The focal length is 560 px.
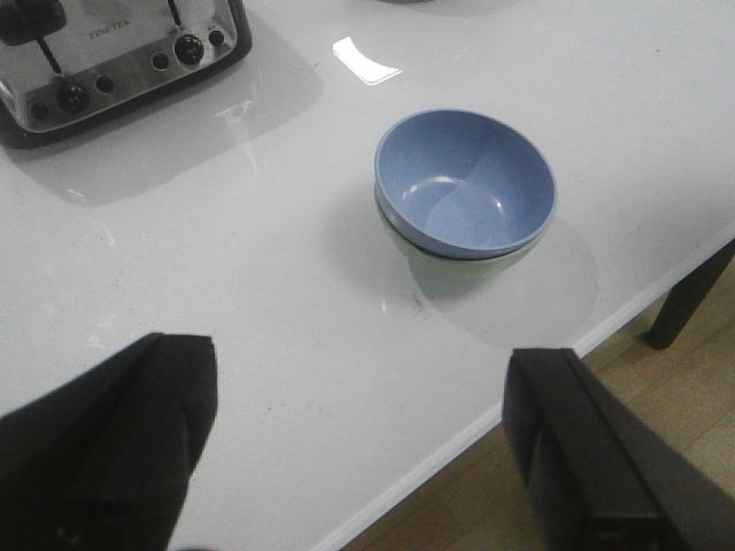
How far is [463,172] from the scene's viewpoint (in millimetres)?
468

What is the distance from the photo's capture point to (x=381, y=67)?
0.603 meters

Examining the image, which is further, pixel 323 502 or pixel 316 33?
pixel 316 33

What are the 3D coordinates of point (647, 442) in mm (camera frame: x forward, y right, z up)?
(82, 40, -28)

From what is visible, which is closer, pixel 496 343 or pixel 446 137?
pixel 496 343

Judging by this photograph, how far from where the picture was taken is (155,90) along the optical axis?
0.555m

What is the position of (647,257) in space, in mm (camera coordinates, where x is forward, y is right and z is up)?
(446, 219, -6)

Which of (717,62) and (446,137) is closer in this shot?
(446,137)

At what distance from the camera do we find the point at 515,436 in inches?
4.20

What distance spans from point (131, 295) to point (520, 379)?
404 millimetres

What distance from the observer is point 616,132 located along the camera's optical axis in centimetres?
52.9

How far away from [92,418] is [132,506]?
1.6 cm

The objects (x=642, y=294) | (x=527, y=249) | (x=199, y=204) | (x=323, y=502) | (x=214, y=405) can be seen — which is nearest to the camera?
(x=214, y=405)

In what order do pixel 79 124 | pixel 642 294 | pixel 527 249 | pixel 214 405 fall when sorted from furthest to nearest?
pixel 79 124 → pixel 642 294 → pixel 527 249 → pixel 214 405

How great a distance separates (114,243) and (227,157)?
0.128m

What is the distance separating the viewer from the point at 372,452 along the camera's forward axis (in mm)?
367

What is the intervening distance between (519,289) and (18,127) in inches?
17.99

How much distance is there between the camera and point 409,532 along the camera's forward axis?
1.054m

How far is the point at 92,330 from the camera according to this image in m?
0.430

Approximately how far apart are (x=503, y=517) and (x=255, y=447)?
0.846 metres

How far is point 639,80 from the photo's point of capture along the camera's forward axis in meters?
0.569

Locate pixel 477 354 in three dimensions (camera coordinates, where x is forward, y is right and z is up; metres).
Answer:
(0.404, 0.078, -0.075)

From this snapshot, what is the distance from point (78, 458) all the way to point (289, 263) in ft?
1.250
